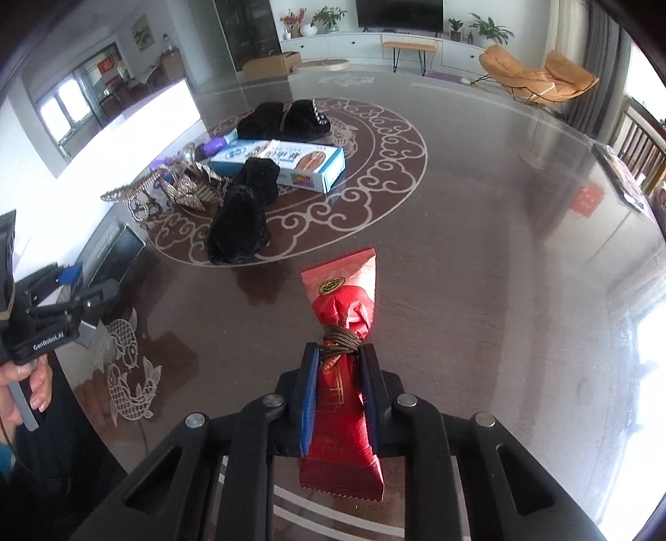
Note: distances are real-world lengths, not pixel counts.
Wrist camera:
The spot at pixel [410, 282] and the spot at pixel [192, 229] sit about 20.1 centimetres from each other.
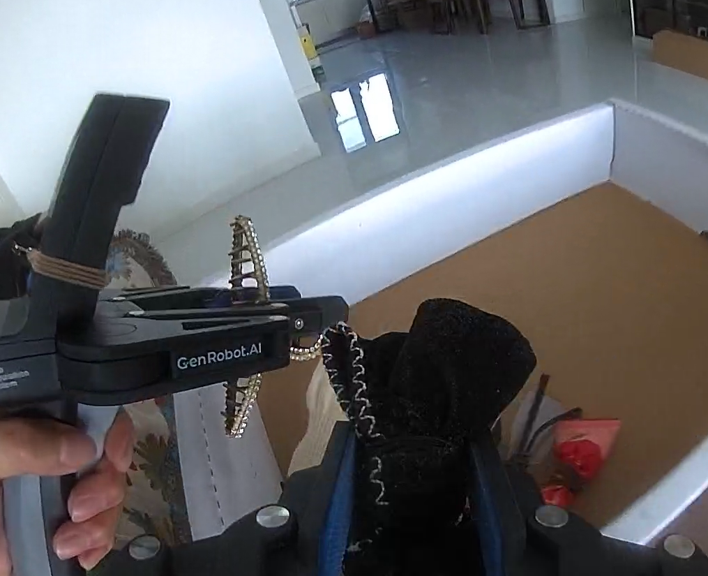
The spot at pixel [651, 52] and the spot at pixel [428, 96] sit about 159.1 centimetres from each other.
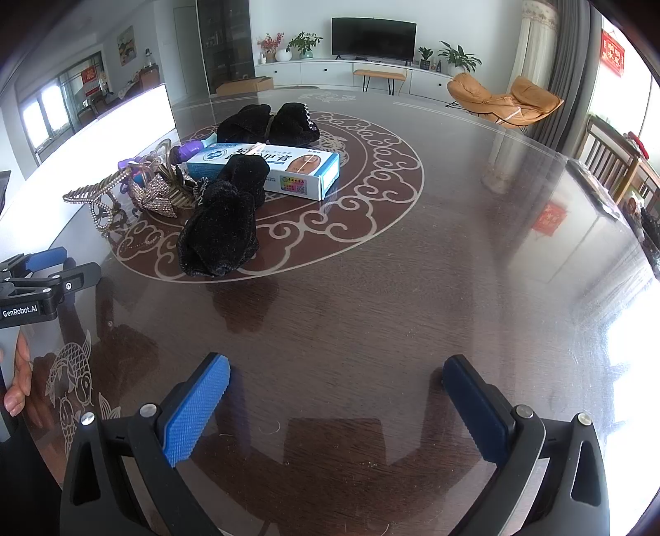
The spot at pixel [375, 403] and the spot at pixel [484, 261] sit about 11.9 centimetres from each other.
